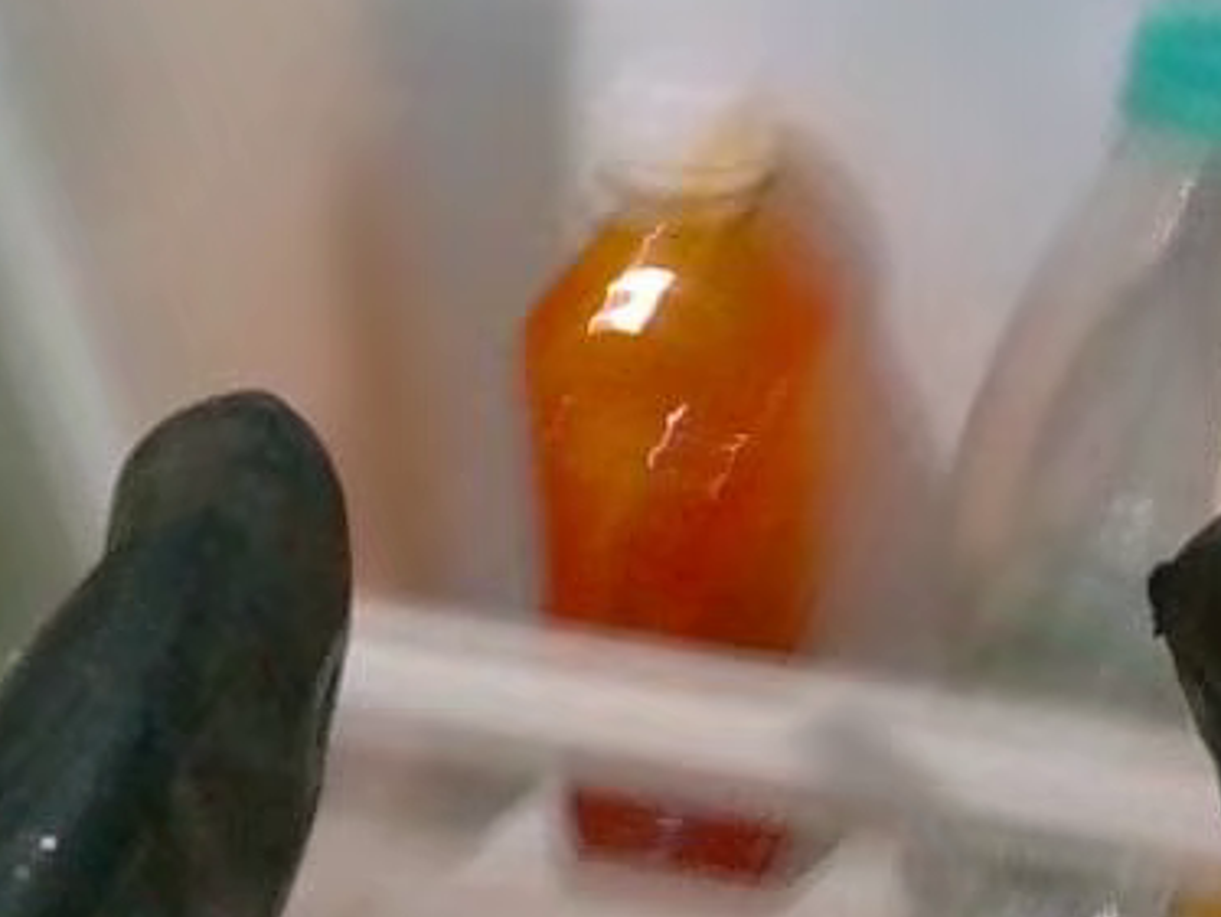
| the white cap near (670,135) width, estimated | 1.9 cm |
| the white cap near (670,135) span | 3.1 cm |
